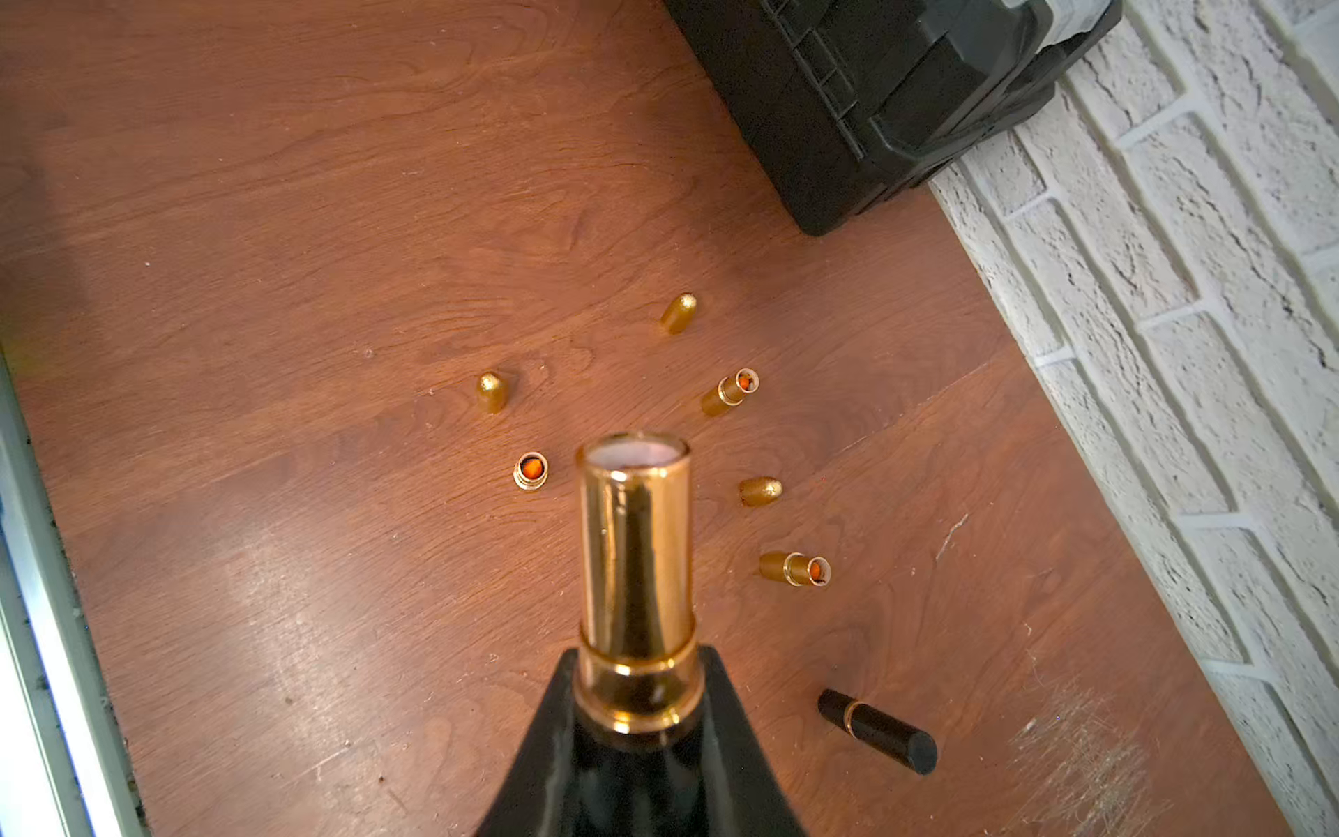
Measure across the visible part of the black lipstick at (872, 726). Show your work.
Actual size: about 7.8 cm
Endpoints: (818, 698), (937, 760)
Size in the image = sqrt((937 - 818)^2 + (760 - 698)^2) = 134 px
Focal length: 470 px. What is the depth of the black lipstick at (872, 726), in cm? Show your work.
Depth = focal length * actual size / size in the image = 470 * 7.8 / 134 = 27.4 cm
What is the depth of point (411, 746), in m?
0.264
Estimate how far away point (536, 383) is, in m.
0.328
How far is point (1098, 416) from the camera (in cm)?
45.5
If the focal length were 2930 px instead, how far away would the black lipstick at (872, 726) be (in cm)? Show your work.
Depth = focal length * actual size / size in the image = 2930 * 7.8 / 134 = 170.6 cm
